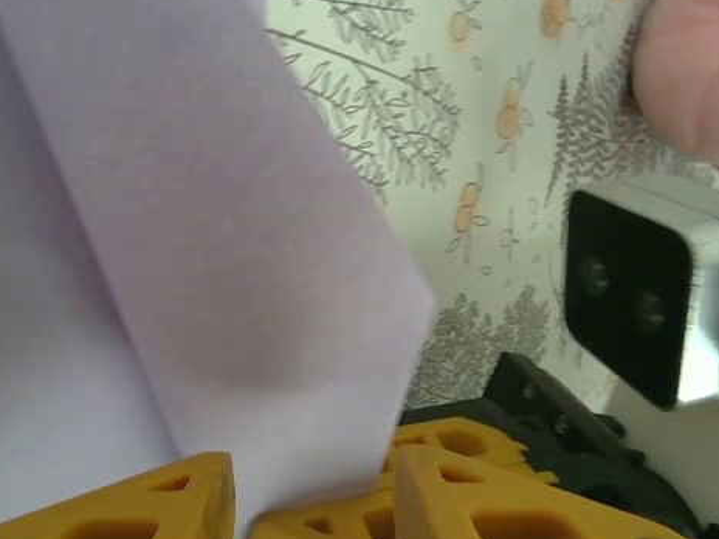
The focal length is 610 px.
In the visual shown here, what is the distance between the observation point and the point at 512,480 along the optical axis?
0.08 m

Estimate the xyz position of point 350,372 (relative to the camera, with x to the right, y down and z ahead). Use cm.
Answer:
(-0.2, 1.9, 11.2)

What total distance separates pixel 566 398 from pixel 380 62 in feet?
0.33

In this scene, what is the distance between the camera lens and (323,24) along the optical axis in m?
0.14

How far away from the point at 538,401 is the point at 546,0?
132 millimetres

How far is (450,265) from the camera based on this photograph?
0.657 ft

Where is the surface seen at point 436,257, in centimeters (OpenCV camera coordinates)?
(2.3, -0.4, 19.3)

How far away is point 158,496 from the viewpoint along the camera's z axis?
0.07m

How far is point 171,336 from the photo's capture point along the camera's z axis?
10.5 centimetres

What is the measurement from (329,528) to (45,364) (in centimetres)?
6.4

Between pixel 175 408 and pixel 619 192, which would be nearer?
pixel 175 408

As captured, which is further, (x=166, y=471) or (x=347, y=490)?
(x=347, y=490)

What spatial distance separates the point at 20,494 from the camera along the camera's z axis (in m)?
0.11

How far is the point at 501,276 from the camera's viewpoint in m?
0.23

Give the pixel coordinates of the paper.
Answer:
[202,189]

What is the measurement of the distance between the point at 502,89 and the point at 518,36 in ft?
0.06

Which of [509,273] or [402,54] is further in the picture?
[509,273]

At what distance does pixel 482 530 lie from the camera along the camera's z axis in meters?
0.07
